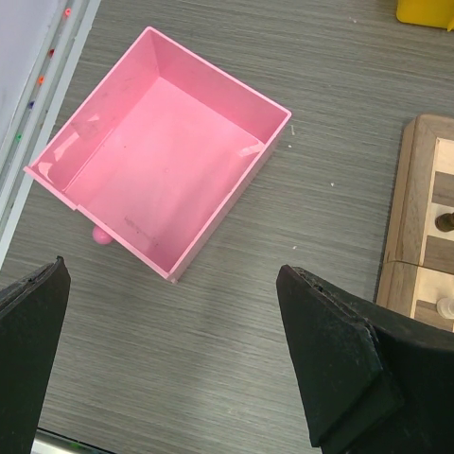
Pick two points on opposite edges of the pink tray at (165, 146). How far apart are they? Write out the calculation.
Actual size ≈ 18.0 cm
Opposite edges: (93, 234), (218, 68)
Apparent size = √((218 − 93)² + (234 − 68)²) = 208 px
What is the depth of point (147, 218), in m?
0.357
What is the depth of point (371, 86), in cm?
37.3
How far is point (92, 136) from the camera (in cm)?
34.8
